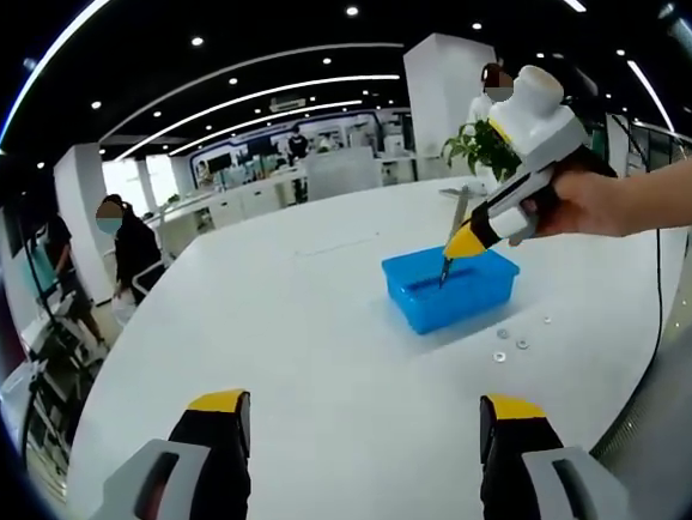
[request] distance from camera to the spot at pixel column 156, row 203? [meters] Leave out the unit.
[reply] 3.89
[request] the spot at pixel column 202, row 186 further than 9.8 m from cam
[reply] no
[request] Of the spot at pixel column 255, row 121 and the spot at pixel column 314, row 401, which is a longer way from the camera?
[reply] spot at pixel column 255, row 121
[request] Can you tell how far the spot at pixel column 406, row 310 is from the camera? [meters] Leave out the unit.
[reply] 0.30
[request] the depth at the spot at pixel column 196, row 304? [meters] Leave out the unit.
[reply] 0.46
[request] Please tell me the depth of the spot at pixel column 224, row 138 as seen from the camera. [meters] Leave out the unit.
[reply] 4.51
